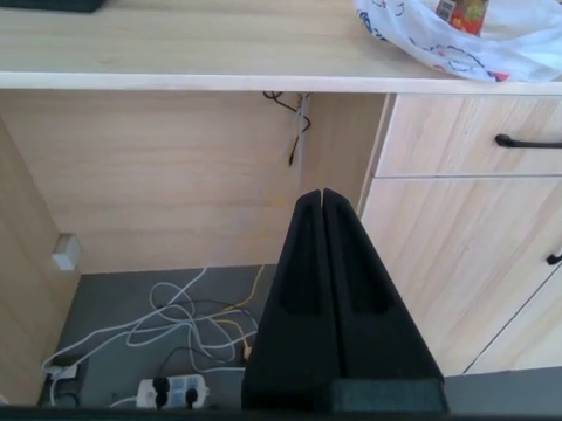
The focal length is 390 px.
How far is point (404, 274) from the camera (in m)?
0.715
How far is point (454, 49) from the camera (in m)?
0.406
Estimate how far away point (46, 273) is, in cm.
107.5
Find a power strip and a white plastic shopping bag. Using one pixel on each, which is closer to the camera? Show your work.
Power strip: pixel (173, 386), depth ≈ 105.4 cm
White plastic shopping bag: pixel (529, 47), depth ≈ 40.1 cm
Depths: 40.1 < 105.4
Answer: white plastic shopping bag
